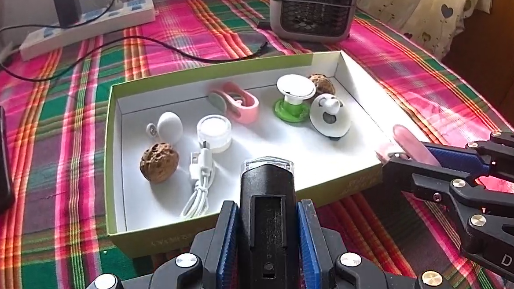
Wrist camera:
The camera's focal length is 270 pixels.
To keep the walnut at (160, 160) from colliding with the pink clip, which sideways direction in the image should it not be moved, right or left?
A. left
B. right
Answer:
B
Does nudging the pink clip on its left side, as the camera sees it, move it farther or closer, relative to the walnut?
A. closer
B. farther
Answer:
B
